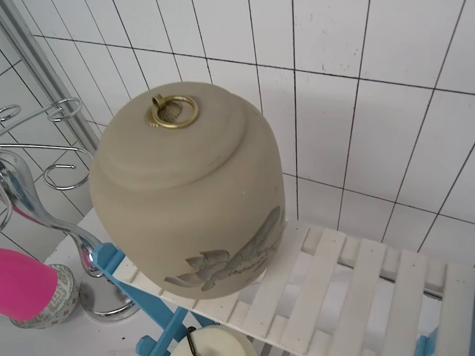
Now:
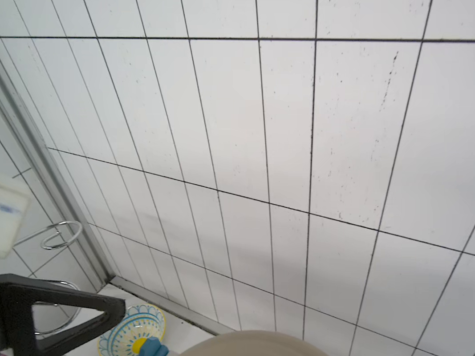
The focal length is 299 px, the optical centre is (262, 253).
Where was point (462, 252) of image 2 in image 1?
[434, 88]
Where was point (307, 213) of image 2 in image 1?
[293, 70]
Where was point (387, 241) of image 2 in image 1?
[367, 90]
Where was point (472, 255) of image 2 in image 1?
[443, 90]
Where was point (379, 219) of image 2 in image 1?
[359, 65]
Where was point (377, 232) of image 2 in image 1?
[357, 80]
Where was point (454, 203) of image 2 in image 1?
[426, 33]
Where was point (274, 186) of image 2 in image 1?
[260, 49]
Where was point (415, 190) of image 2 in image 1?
[390, 24]
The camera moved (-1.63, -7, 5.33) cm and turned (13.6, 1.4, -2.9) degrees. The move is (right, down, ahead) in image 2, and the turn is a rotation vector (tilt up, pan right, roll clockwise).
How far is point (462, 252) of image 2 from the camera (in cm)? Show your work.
Match in image 1: (434, 88)
Lens distortion: small, but non-square pixels can throw off triangulation
Depth ≈ 28.4 cm
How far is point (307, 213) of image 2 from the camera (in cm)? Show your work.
Match in image 1: (293, 70)
Lens distortion: small, but non-square pixels can throw off triangulation
Depth ≈ 34.7 cm
